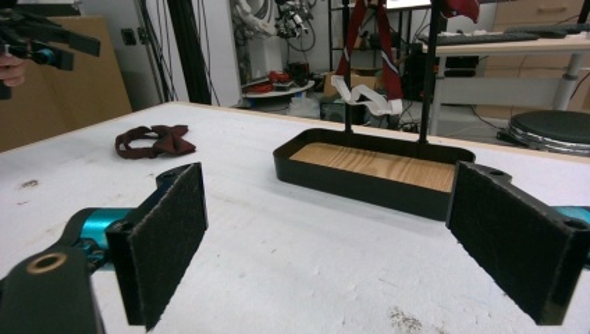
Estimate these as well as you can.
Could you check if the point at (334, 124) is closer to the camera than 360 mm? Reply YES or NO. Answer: NO
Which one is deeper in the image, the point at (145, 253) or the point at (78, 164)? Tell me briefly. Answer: The point at (78, 164) is further.
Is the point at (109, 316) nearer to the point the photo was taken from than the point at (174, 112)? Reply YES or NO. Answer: YES
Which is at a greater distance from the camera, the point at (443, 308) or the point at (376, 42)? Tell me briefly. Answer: The point at (376, 42) is the farther one.
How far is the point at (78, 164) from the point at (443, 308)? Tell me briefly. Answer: About 478 mm, straight-line.
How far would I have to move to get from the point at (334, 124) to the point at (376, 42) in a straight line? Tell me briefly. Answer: roughly 2483 mm
